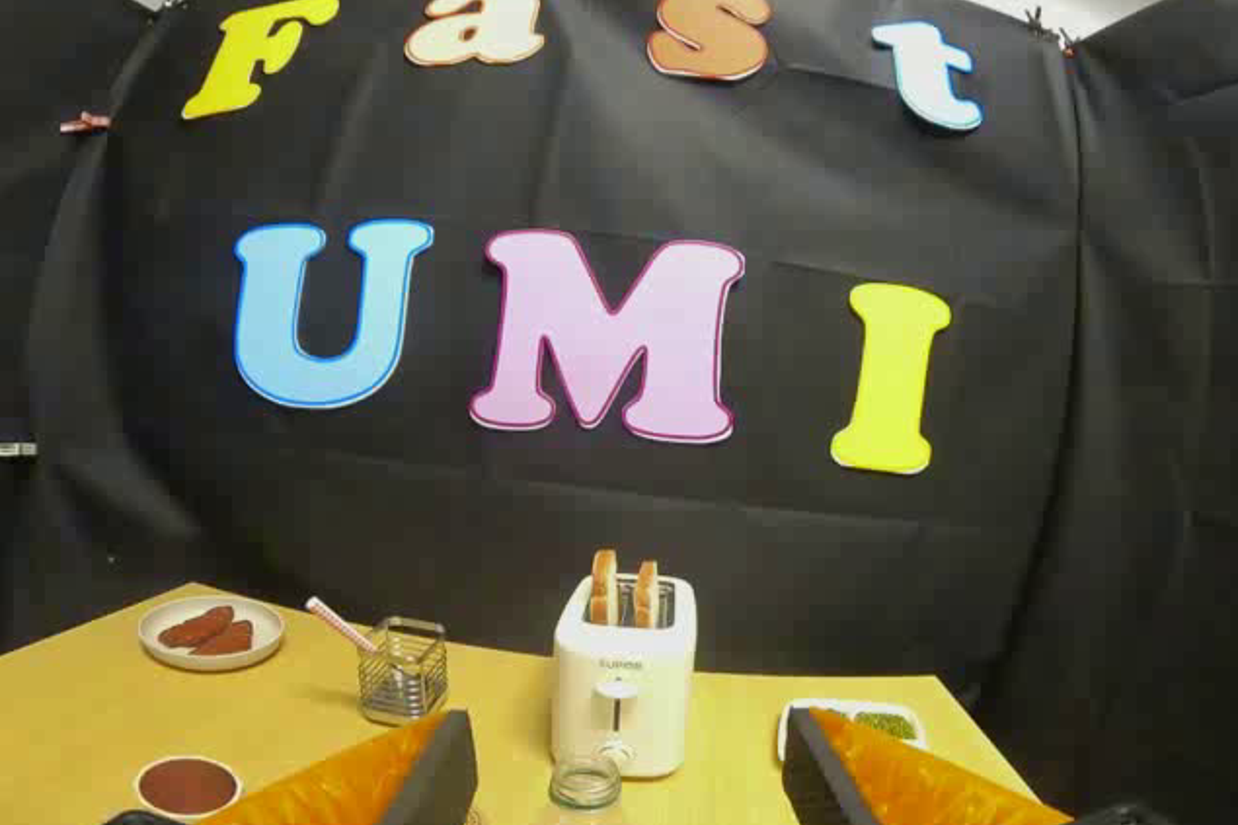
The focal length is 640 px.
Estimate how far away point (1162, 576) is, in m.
0.674
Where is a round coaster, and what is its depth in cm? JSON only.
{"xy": [184, 786], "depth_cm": 28.1}
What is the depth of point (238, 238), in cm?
78.2
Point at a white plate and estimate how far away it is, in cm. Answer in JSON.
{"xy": [176, 611], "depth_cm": 65.2}
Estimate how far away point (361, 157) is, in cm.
78.0
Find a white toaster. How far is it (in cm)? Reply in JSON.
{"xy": [617, 664], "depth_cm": 47.1}
